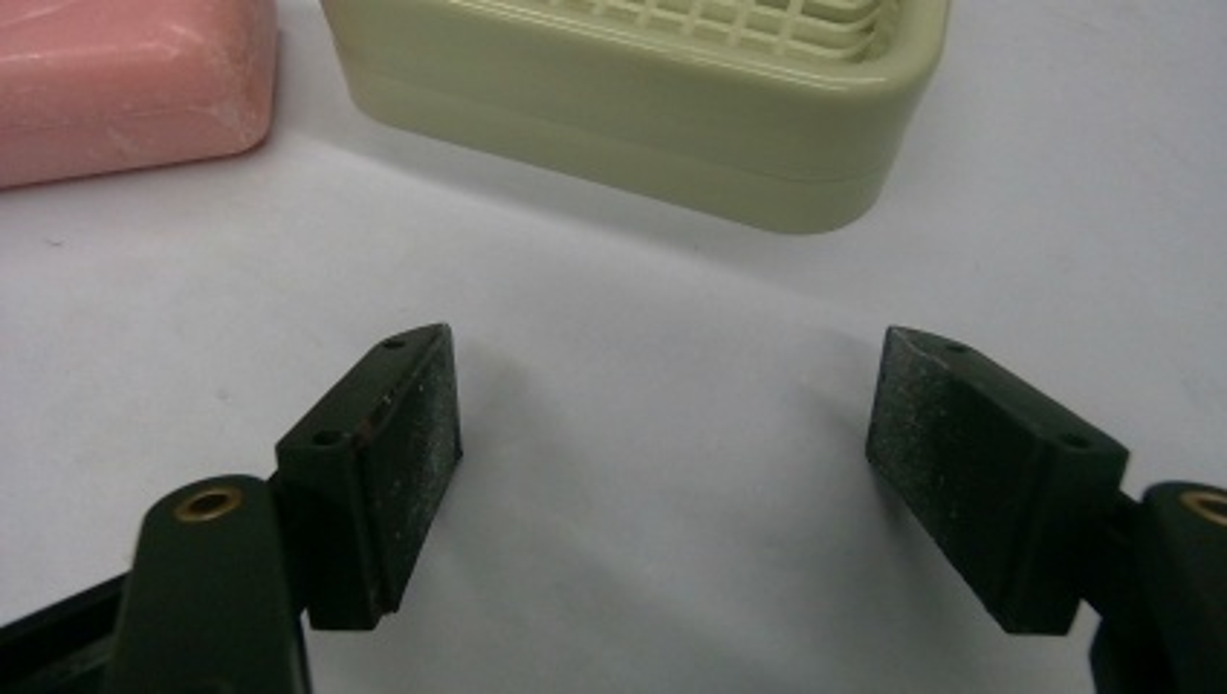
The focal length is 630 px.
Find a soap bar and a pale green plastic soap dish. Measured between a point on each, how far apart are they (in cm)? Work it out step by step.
Soap bar: at (134, 76), depth ≈ 11.3 cm
Pale green plastic soap dish: at (727, 108), depth ≈ 10.7 cm
Offset in the image plane ≈ 10.7 cm
Depth offset = 11.3 − 10.7 = 0.6 cm
Straight-line distance = √(offset in the image plane² + depth offset²) = √(10.7² + 0.6²) = 10.7 cm
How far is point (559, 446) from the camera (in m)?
0.10
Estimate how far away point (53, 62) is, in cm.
11.1
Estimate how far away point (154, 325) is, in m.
0.12
